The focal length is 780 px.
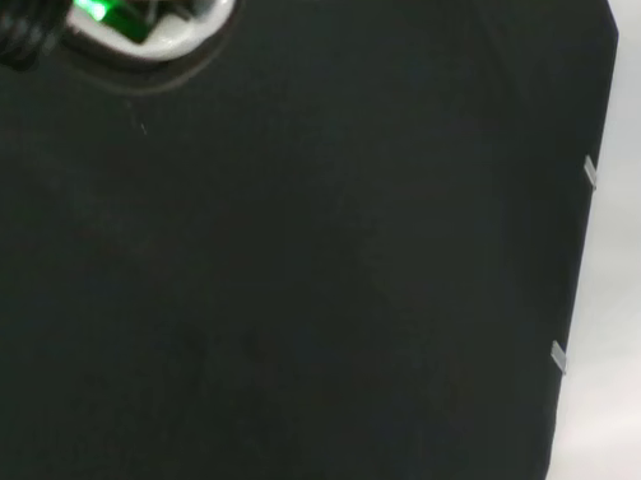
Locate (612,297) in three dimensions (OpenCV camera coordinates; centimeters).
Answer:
(32.5, 6.4, 87.3)

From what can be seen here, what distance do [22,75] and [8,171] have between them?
1.67 inches

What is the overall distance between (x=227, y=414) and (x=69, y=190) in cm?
15.2

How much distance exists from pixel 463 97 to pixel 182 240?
37.1 cm

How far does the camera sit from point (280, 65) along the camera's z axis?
0.481 meters

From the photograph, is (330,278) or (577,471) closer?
(330,278)

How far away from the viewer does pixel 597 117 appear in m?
1.011

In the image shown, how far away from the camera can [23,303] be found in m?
0.327

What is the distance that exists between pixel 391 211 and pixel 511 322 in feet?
0.781

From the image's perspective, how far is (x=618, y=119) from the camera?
3.311 feet

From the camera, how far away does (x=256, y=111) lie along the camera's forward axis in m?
0.460

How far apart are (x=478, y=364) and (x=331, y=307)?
0.229 m

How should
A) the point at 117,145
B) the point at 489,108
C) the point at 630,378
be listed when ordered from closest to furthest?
the point at 117,145, the point at 489,108, the point at 630,378

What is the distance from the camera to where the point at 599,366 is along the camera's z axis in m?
0.837

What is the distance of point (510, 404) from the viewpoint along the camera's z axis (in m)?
0.738

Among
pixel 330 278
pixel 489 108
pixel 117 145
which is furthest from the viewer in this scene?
pixel 489 108

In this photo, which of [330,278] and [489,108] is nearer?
[330,278]

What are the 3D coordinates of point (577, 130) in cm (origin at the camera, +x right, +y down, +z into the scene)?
(30.8, -13.1, 94.6)

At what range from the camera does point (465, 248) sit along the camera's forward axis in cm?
68.0

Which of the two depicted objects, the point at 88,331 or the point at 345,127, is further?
the point at 345,127

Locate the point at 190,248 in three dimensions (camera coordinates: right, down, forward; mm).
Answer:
(-68, 5, 408)

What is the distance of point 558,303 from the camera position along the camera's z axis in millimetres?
860

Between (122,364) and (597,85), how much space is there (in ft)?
2.712
